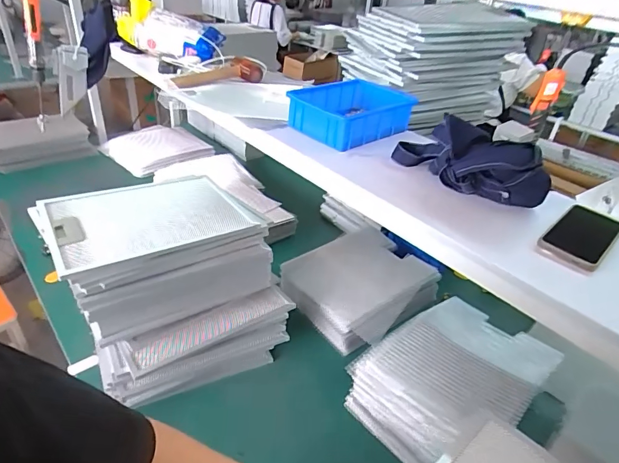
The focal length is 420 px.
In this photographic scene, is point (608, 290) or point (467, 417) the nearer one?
point (608, 290)

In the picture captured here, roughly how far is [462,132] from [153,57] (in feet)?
3.325

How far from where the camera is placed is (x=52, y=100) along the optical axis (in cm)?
123.0

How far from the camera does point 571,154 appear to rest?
2.279 metres

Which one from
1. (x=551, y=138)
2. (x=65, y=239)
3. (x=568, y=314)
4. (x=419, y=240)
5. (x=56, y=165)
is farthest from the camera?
(x=551, y=138)

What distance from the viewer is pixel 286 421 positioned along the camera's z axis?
3.117ft

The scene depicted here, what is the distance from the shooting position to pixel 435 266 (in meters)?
1.136

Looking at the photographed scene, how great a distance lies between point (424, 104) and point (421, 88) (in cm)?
4.1

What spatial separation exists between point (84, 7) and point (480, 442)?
68.88 inches

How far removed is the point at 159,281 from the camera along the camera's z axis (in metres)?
0.730

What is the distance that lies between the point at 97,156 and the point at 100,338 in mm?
1152

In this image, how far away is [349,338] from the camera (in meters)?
0.954

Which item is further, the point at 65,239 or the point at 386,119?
the point at 386,119

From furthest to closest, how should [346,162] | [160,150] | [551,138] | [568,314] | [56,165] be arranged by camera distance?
[551,138] → [160,150] → [56,165] → [346,162] → [568,314]

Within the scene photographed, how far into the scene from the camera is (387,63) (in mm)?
1005

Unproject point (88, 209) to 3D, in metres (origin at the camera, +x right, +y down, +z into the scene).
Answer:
(-0.431, -0.044, 0.817)

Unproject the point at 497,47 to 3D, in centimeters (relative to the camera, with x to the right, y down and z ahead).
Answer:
(43.8, -42.9, 97.8)

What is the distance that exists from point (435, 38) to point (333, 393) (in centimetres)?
84.4

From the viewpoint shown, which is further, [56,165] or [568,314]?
[56,165]

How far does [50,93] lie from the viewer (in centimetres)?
120.1

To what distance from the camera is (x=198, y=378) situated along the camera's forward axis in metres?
0.863

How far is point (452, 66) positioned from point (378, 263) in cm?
50.6

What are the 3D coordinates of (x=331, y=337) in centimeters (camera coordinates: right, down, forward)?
(5.2, 24.5, 96.9)
